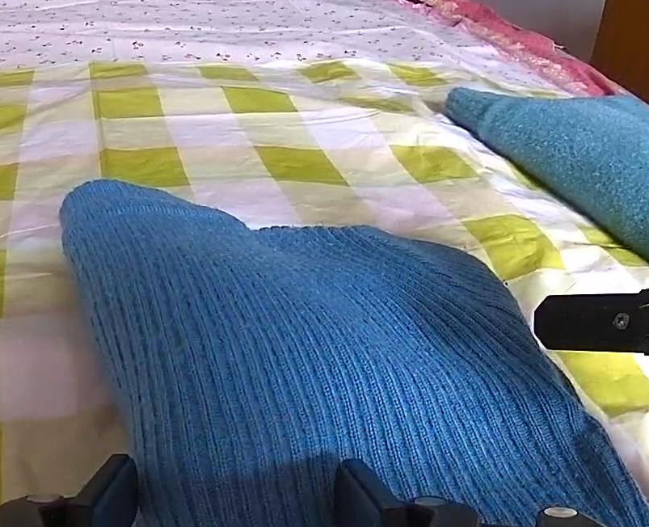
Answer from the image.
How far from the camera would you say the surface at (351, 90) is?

Roughly 59.4 centimetres from the viewpoint.

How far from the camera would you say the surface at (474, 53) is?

Roughly 90.4 centimetres from the viewpoint.

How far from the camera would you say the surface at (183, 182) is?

Roughly 37.7 centimetres from the viewpoint.

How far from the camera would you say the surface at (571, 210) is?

Roughly 47.3 centimetres from the viewpoint.

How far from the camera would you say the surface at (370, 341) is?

Roughly 19.5 centimetres from the viewpoint.

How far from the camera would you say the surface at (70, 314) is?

Roughly 26.2 centimetres from the viewpoint.

